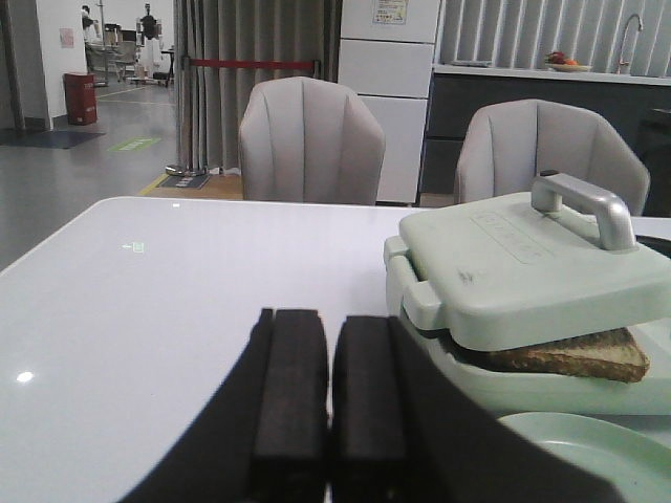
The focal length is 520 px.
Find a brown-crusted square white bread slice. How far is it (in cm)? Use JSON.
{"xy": [606, 355], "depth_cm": 36.6}
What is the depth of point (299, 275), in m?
0.630
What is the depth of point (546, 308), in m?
0.352
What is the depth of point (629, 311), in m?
0.355
